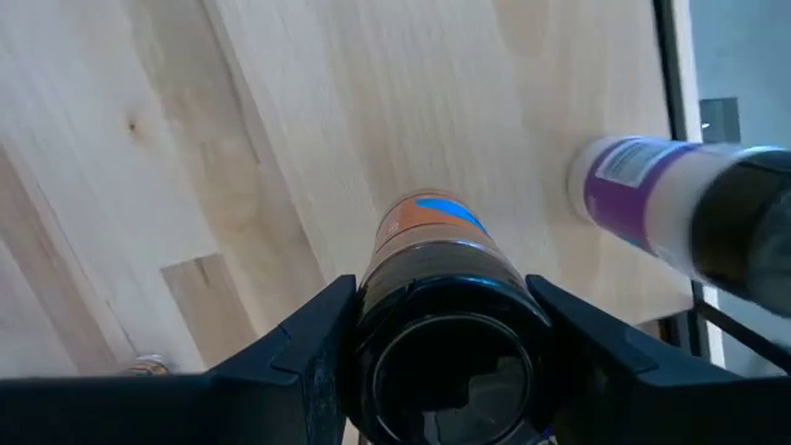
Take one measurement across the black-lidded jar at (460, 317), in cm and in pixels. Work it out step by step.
Real span: about 3.5 cm
Edge pixels: (360, 317), (546, 317)
Span in the image = 546 - 360 = 186 px
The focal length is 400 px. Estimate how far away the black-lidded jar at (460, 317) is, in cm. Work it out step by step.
Distance from the camera = focal length * real span / span in the image = 400 * 3.5 / 186 = 7.5 cm
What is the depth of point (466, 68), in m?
0.194
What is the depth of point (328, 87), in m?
0.195
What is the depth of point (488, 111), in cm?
19.9
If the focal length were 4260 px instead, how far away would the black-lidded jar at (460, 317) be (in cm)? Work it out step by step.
Distance from the camera = focal length * real span / span in the image = 4260 * 3.5 / 186 = 80.2 cm
